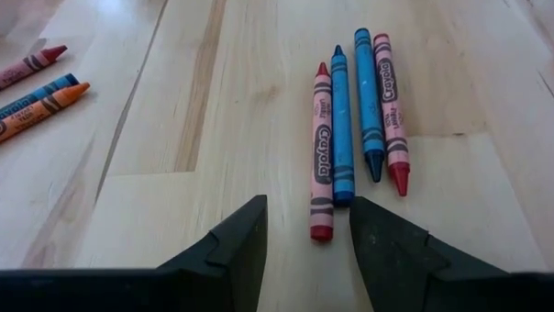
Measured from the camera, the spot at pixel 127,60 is 7.2 inches away.
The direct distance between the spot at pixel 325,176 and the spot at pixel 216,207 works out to 1.8 inches.
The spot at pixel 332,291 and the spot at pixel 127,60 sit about 6.8 inches from each other.
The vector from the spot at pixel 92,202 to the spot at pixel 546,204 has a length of 7.3 inches.
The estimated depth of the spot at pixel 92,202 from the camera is 5.2 inches.
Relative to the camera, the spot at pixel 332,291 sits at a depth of 4.0 inches.
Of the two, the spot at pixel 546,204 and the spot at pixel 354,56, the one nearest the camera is the spot at pixel 546,204.
